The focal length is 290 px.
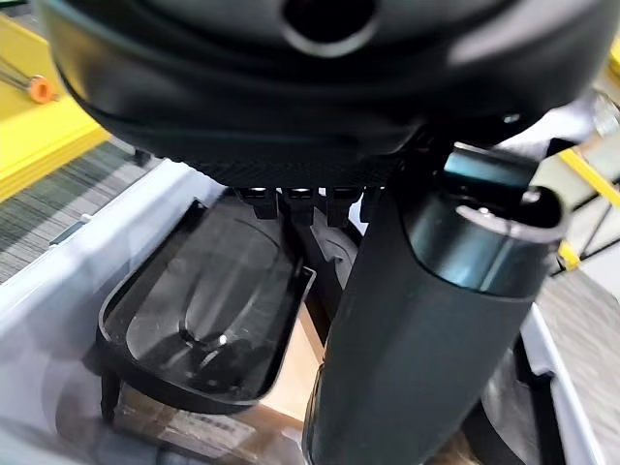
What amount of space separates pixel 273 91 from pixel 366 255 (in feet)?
0.137

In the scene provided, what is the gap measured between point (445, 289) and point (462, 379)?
0.084ft

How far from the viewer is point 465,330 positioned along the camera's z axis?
0.062 m

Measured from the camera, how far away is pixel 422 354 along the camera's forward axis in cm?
6.6

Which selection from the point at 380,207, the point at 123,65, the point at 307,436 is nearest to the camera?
the point at 123,65

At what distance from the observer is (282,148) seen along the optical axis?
6.3 centimetres

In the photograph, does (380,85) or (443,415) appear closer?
(380,85)

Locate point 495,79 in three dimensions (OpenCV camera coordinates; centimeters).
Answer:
(2.7, -2.6, 4.6)

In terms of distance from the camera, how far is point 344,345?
82 millimetres

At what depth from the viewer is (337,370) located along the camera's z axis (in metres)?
0.086

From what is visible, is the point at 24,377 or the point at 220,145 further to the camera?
the point at 24,377

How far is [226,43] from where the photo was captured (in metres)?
0.045

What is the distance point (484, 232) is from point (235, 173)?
0.062 m

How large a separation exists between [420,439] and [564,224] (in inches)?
2.55

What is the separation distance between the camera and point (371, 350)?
73 mm

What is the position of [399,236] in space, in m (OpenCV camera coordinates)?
(0.016, -0.002, 0.062)

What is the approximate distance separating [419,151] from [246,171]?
1.76 inches

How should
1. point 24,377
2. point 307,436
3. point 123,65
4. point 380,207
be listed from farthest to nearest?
point 24,377
point 307,436
point 380,207
point 123,65

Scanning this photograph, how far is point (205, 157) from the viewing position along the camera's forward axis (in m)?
0.067

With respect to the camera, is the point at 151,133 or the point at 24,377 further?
the point at 24,377

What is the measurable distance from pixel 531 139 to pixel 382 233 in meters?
0.032

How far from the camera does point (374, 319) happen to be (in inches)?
2.80

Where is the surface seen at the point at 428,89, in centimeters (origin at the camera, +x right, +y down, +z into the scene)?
(1.7, -2.5, 4.8)
